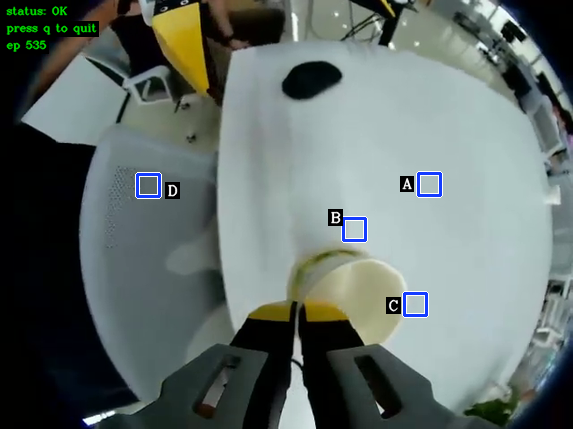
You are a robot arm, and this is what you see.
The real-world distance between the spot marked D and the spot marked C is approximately 38cm.
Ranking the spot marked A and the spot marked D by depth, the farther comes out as the spot marked A.
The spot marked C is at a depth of 22cm.
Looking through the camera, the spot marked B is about 23cm away.
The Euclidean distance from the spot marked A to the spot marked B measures 14cm.
